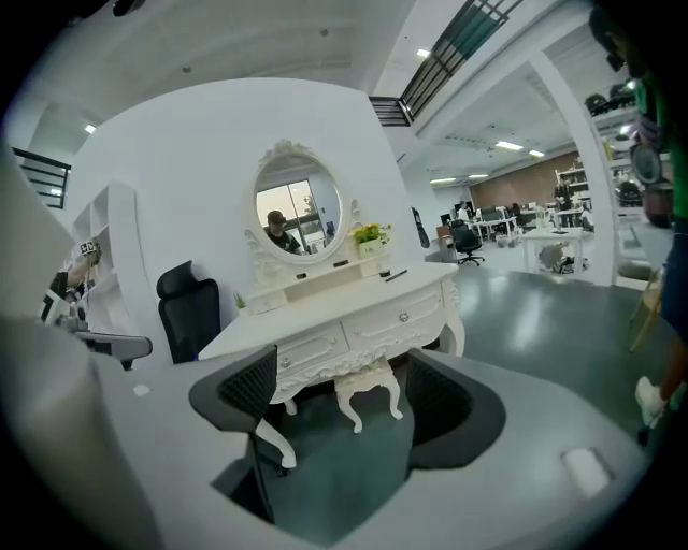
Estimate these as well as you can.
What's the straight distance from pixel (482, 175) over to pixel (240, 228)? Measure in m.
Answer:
6.217
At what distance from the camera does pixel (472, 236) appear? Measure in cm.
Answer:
329.1
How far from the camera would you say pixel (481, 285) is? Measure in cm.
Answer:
200.0
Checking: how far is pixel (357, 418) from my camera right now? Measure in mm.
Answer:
627
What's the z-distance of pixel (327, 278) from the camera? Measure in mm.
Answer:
799
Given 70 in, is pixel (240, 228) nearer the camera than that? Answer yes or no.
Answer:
yes
